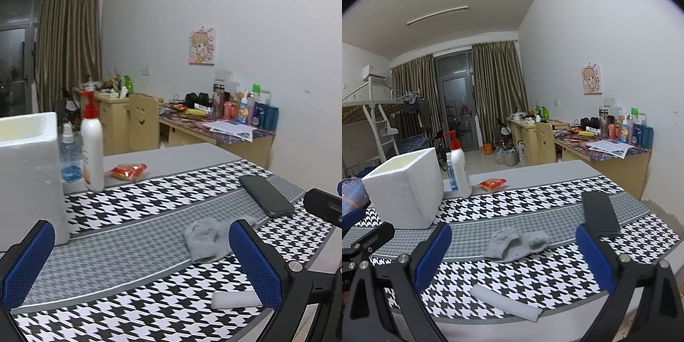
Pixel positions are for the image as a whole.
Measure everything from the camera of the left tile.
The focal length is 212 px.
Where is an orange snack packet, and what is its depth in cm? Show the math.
Position in the image: (129, 170)
Edge pixels: (109, 173), (144, 172)
Apparent span = sqrt((144 - 109)^2 + (173 - 172)^2) = 35 px
Actual span: about 8.1 cm
Distance from the camera = focal length * actual span / apparent span = 212 * 8.1 / 35 = 49.1 cm
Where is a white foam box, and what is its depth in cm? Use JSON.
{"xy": [2, 175], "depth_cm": 20.8}
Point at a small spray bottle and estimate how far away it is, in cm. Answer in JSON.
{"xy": [69, 154], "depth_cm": 43.9}
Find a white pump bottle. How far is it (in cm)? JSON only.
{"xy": [92, 144], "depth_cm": 38.5}
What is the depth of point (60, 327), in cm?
16.1
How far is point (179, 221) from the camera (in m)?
0.349
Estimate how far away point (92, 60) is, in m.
3.489
